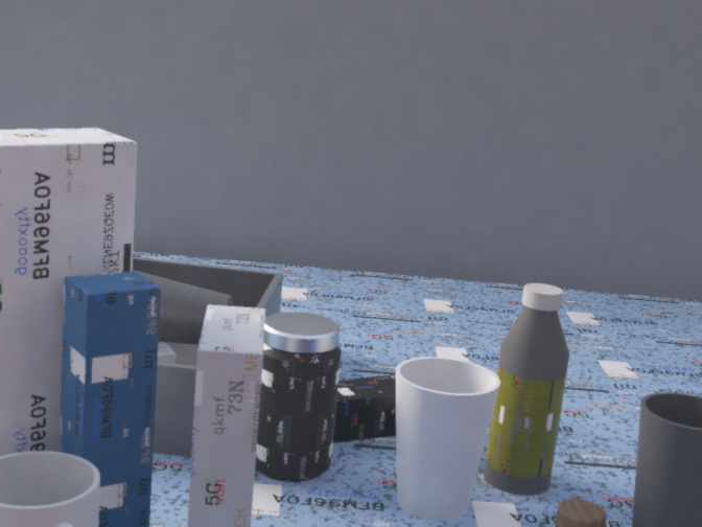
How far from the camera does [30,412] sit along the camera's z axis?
67.4 centimetres

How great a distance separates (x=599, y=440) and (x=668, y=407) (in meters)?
0.203

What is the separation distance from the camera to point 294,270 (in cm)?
143.1

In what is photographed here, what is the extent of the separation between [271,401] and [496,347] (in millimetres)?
438

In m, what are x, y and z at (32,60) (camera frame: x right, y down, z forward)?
(-0.405, -0.259, 1.383)

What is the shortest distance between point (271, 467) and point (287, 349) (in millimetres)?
96

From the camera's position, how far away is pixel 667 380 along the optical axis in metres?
1.145

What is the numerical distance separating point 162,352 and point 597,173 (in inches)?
28.02

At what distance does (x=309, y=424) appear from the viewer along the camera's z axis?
0.823 m

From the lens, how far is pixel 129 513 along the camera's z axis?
686 millimetres

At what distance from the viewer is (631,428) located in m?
1.007

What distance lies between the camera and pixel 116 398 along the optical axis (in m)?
0.659

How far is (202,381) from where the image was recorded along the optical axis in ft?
2.100

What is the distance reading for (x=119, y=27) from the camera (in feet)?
4.505

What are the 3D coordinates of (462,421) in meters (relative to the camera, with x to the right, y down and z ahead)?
(0.079, 0.113, 0.771)

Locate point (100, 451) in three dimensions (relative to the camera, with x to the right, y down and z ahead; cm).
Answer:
(-15.3, 11.4, 66.3)

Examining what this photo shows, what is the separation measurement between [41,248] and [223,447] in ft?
0.529

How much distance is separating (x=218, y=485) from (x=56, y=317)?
0.471 ft
